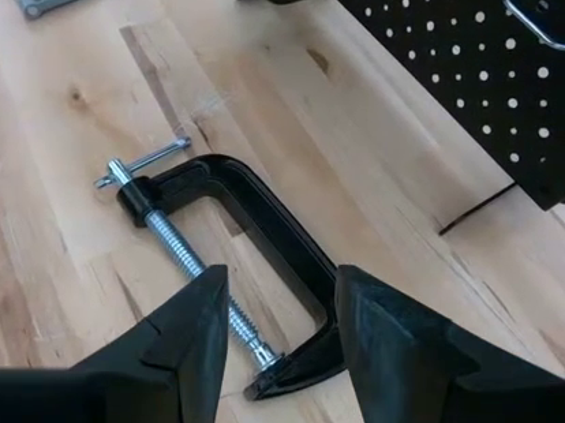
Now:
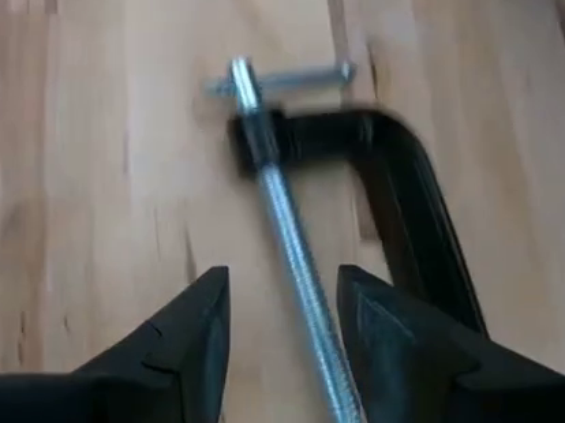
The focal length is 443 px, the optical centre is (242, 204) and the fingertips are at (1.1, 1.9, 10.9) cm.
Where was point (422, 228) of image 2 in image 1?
[261, 211]
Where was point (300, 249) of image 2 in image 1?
[189, 255]
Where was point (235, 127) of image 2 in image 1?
[121, 196]
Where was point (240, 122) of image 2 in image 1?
[122, 191]
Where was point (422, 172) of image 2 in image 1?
[251, 179]
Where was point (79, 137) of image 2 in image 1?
[30, 242]
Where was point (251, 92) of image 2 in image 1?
[124, 173]
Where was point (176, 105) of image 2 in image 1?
[85, 201]
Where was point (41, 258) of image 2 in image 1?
[29, 322]
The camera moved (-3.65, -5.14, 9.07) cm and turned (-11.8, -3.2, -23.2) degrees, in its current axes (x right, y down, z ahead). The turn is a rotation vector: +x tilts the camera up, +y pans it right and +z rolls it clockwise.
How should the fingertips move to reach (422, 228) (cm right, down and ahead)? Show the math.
Same point in image 1: (261, 211)
Lens distortion: small
Without the rotation = (261, 211) rotated by (11.8, 3.2, 23.2) degrees = (300, 133)
Shift in x = 300 - 422 = -122 px
Pixels from centre = 300 - 242 = 58 px
Depth = (focal length × move right - pixels from centre × move ahead) / shift = (443 × (-3.65) - 58 × 9.07) / (-122) = (-1616.95 - 526.06) / (-122) = -2143.01 / (-122) = 17.6 cm
Right of the camera = (x - centre x) × depth / focal length = (422 - 242) × 17.6 / 443 = 7.2 cm
Down from the camera = (y - centre y) × depth / focal length = (228 - 204) × 17.6 / 443 = 1.0 cm
From the fingertips = (right, down, depth) - fingertips = (7.2, 1.0, 17.6) - (1.1, 1.9, 10.9) = (6.1, -0.9, 6.7) cm
If I closed now, would that point be between the fingertips? no
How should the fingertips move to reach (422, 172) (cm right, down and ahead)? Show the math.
Same point in image 1: (251, 179)
Lens distortion: small
Without the rotation = (251, 179) rotated by (11.8, 3.2, 23.2) degrees = (304, 98)
Shift in x = 304 - 422 = -118 px
Pixels from centre = 304 - 242 = 62 px
Depth = (focal length × move right - pixels from centre × move ahead) / shift = (443 × (-3.65) - 62 × 9.07) / (-118) = (-1616.95 - 562.34) / (-118) = -2179.29 / (-118) = 18.5 cm
Right of the camera = (x - centre x) × depth / focal length = (422 - 242) × 18.5 / 443 = 7.5 cm
Down from the camera = (y - centre y) × depth / focal length = (172 - 204) × 18.5 / 443 = -1.3 cm
From the fingertips = (right, down, depth) - fingertips = (7.5, -1.3, 18.5) - (1.1, 1.9, 10.9) = (6.4, -3.2, 7.6) cm
If I closed now, would that point be between the fingertips? no
